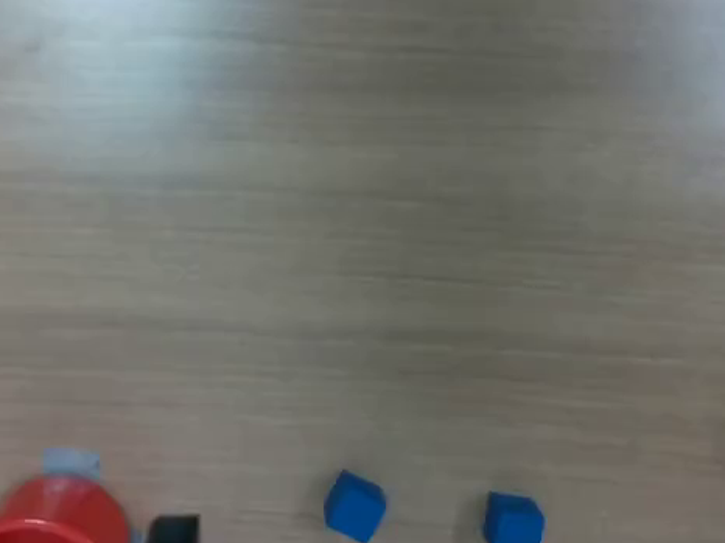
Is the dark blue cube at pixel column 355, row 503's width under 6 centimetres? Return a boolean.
True

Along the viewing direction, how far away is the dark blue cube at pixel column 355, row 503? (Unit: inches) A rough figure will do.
Close to 21 inches.

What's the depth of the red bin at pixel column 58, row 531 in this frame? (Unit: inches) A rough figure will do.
Roughly 19 inches from the viewpoint.

